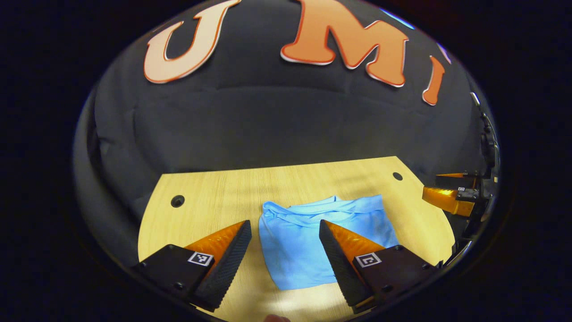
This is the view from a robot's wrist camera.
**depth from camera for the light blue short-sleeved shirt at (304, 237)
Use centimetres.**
29.9

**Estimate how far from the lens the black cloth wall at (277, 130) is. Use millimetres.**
377

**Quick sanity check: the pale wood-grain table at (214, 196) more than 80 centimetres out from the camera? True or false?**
False

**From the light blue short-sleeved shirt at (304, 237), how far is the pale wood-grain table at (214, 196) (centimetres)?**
29.2

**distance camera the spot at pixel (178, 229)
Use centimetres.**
27.9

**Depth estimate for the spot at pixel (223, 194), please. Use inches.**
15.9

